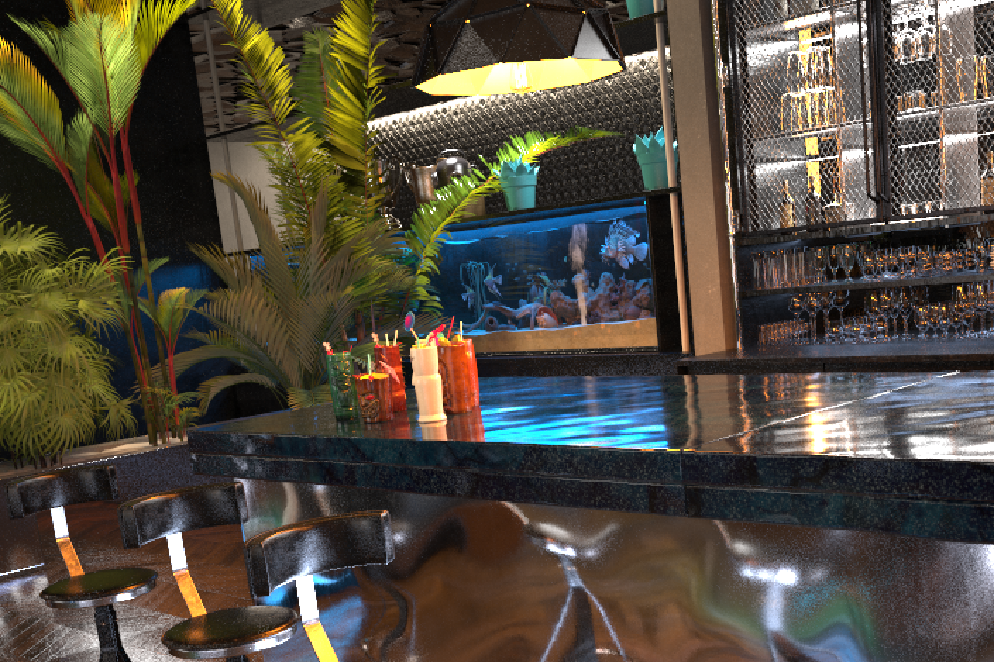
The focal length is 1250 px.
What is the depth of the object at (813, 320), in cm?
594.5
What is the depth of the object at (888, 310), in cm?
563.1
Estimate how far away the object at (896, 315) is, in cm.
569.0
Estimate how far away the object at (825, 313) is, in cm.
604.3
